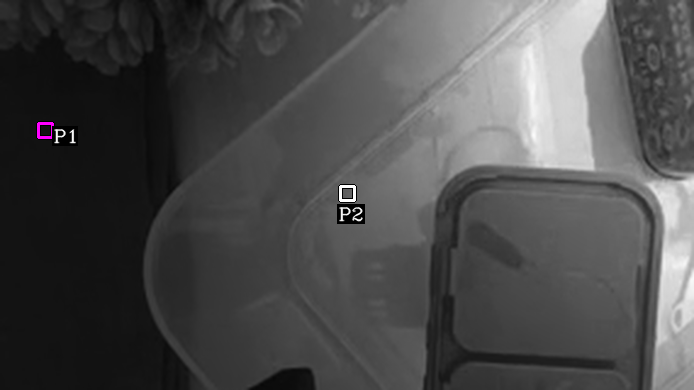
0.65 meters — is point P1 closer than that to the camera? yes
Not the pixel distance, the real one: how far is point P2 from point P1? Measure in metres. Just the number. 0.093
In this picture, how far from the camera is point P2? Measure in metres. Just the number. 0.256
